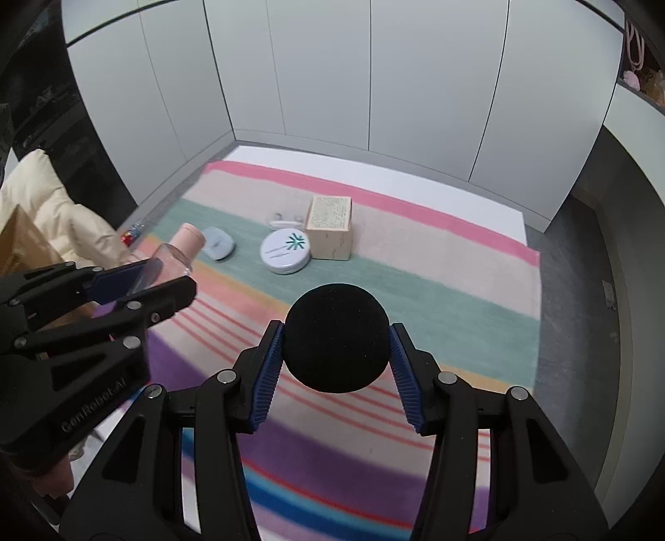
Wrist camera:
- Rotating the image by a half turn, which half holds the bottle near (171,260), right or left?
- right
- If you covered the half of the photo that does show the bottle near (171,260), which half would stay visible, left or right?
- right
